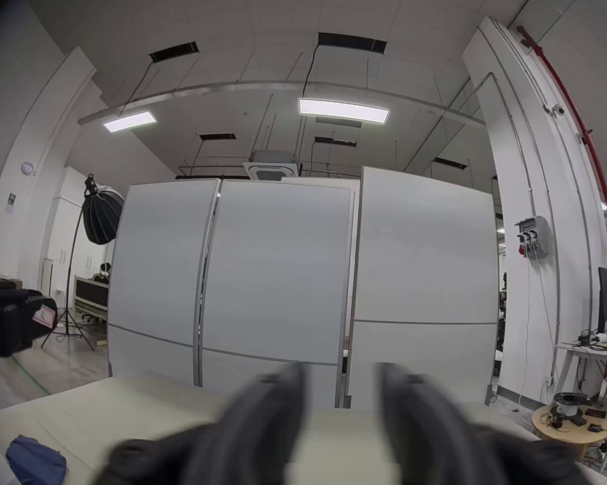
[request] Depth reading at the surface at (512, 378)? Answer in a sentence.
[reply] The surface at (512, 378) lies at roughly 1.48 m from the camera.
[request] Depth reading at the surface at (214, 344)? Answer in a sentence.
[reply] The surface at (214, 344) lies at roughly 1.48 m from the camera.
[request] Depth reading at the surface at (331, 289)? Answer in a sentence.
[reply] The surface at (331, 289) lies at roughly 1.52 m from the camera.
